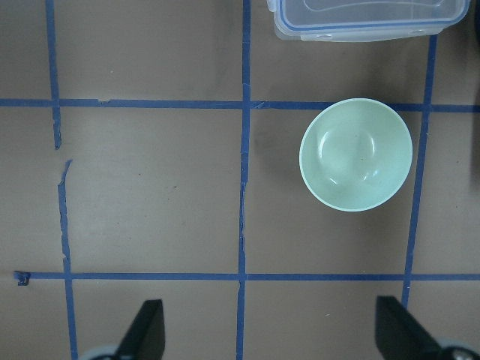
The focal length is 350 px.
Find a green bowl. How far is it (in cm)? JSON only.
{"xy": [355, 148], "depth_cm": 46.2}
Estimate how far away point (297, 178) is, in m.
0.472
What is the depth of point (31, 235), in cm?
47.9
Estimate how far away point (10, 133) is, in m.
0.453
